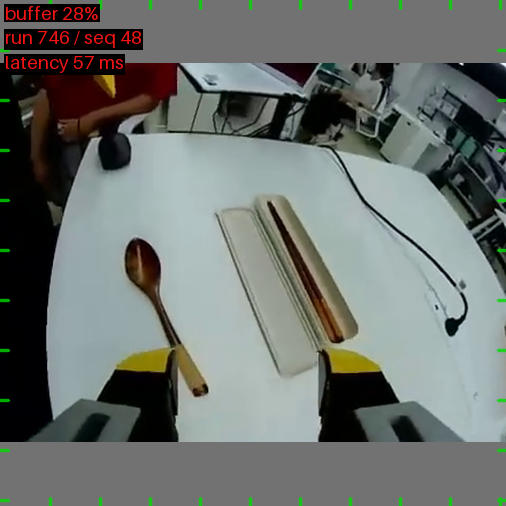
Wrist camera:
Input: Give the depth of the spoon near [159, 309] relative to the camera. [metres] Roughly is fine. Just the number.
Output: 0.23
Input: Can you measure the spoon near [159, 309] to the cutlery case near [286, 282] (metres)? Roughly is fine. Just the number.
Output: 0.16
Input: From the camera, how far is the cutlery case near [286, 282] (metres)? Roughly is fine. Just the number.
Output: 0.30
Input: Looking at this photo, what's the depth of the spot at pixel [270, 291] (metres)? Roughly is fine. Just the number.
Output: 0.29
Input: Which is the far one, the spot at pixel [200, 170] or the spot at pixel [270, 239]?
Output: spot at pixel [200, 170]
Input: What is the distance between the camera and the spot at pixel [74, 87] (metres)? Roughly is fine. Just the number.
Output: 0.47
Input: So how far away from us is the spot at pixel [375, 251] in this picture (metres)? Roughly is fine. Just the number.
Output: 0.40
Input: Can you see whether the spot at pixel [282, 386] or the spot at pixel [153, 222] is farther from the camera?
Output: spot at pixel [153, 222]
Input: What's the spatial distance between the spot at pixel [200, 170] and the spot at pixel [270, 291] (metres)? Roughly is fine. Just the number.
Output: 0.24
